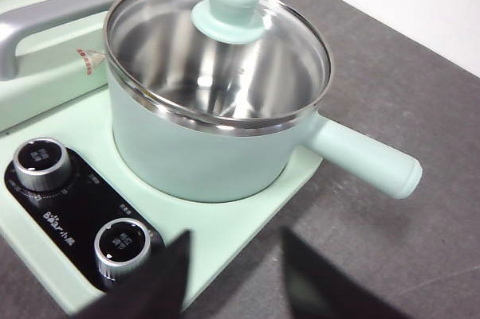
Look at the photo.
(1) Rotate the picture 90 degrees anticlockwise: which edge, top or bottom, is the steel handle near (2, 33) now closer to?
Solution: bottom
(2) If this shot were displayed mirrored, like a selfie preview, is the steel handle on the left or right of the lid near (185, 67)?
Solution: right
